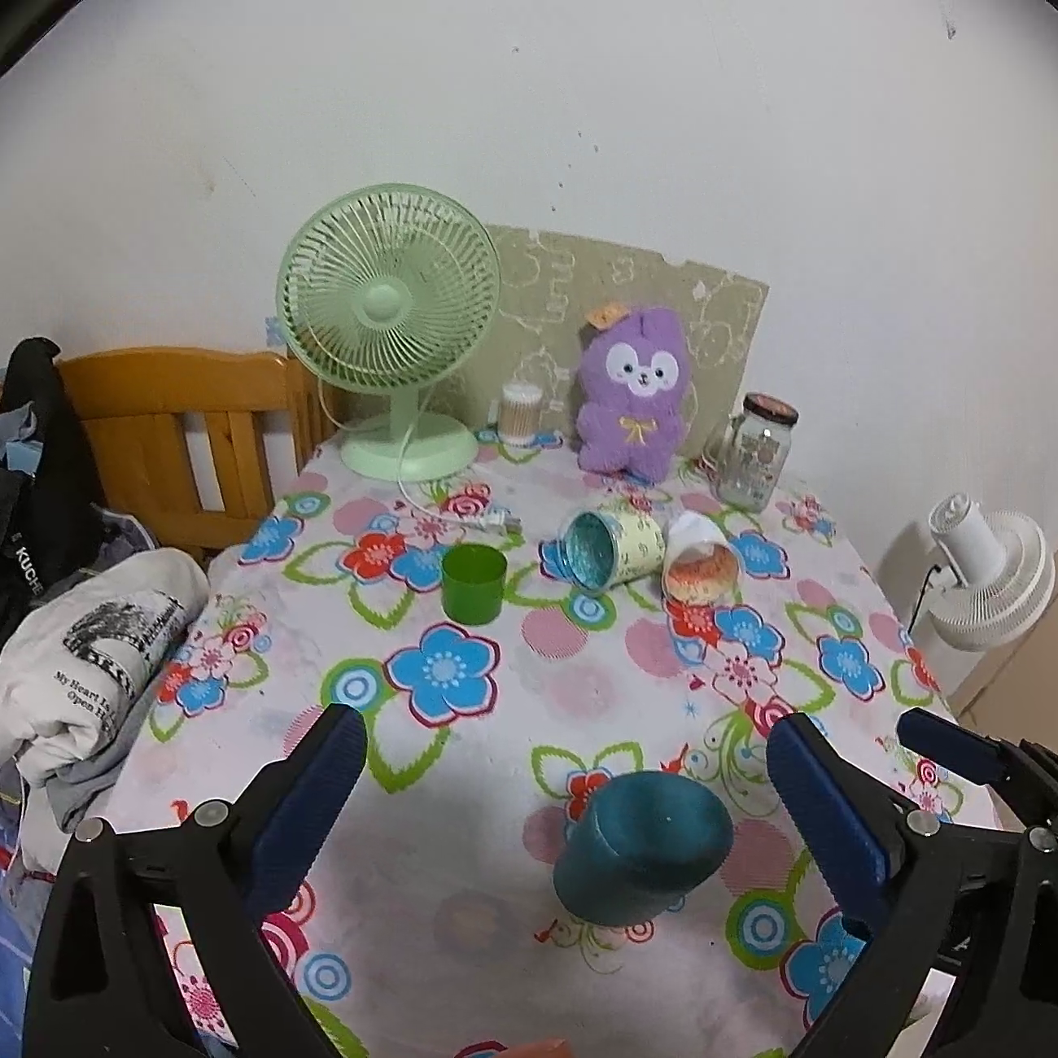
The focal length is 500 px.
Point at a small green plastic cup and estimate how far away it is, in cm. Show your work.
Location: (474, 570)
Edges: (472, 625), (475, 544)
Apparent size = √((475 − 472)² + (625 − 544)²) = 81 px
Physical size ≈ 6.6 cm
Distance = focal length × physical size / apparent size = 500 × 6.6 / 81 = 40.7 cm
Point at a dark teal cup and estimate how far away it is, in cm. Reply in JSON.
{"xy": [650, 835], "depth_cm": 17.5}
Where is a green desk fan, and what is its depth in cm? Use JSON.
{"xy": [388, 281], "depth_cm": 36.8}
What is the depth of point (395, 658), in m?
0.35
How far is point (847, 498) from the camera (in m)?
0.78
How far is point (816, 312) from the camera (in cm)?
58.6
